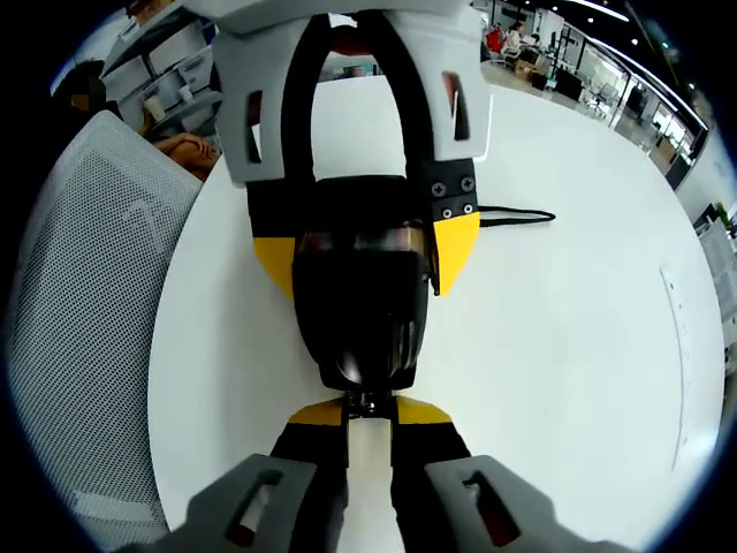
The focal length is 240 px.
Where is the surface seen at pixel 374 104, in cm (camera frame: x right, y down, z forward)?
(0.4, -24.5, 26.2)

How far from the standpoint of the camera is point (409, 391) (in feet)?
0.403

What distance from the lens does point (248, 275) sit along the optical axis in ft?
0.523

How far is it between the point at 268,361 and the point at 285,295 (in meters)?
0.044

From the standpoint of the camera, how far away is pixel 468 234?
95mm

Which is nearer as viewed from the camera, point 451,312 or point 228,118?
point 228,118

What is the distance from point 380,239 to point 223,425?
0.149 m

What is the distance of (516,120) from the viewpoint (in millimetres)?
247

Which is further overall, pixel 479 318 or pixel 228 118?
pixel 479 318

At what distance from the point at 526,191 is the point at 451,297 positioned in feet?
0.457

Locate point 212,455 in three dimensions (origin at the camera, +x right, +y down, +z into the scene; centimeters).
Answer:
(-10.6, 11.3, 10.5)

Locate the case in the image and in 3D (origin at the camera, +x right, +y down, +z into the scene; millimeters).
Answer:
(358,311), at (-4, 7, 69)

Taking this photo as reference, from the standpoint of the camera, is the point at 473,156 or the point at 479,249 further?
the point at 479,249

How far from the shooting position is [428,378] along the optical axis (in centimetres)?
12.5

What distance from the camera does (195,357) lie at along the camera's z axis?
135 millimetres

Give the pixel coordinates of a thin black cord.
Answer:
[514,216]

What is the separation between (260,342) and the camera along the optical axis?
139mm

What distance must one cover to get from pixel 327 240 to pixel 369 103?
1.007 feet

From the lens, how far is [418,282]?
6.9 centimetres
